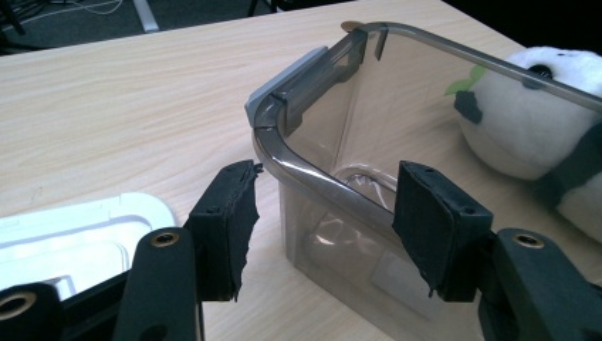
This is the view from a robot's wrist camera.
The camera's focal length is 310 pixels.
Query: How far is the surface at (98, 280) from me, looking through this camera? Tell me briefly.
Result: 20.7 centimeters or so.
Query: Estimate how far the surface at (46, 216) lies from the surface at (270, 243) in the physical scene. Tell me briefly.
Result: Close to 16.7 centimeters.
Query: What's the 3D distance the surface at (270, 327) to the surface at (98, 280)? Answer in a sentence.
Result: It comes to 12.1 centimeters.
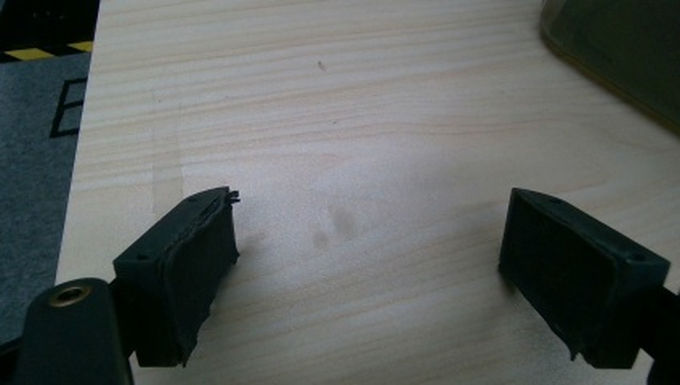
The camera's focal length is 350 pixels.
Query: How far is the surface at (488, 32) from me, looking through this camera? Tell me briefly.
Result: 15.0 centimeters or so.
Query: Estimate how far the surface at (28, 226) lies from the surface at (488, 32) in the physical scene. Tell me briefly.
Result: Close to 98.7 centimeters.
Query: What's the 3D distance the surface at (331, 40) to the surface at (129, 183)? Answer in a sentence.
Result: It comes to 9.6 centimeters.
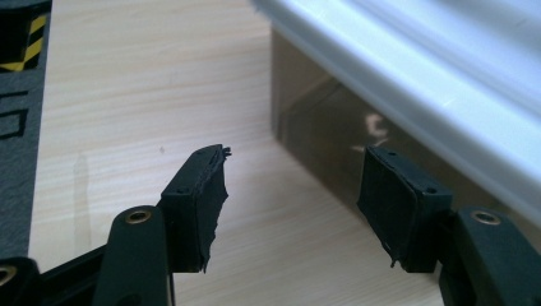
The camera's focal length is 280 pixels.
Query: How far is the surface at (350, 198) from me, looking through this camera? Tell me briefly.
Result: 21.7 centimeters or so.
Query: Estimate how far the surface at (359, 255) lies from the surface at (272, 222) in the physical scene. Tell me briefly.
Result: Close to 6.5 centimeters.
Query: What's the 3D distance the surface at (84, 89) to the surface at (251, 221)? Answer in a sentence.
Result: It comes to 19.4 centimeters.
